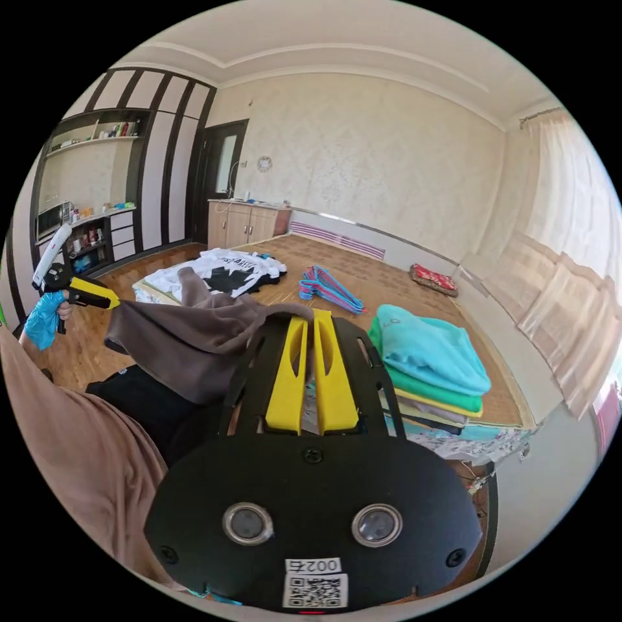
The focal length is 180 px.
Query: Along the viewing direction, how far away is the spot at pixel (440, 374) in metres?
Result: 0.36 m.
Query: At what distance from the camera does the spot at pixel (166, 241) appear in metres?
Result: 2.76 m.
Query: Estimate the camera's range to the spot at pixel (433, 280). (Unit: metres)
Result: 1.99 m.
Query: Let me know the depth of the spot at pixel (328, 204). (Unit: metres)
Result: 2.35 m.
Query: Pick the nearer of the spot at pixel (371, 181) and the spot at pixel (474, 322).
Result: The spot at pixel (474, 322).
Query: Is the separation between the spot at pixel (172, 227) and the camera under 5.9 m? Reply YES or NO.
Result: YES.
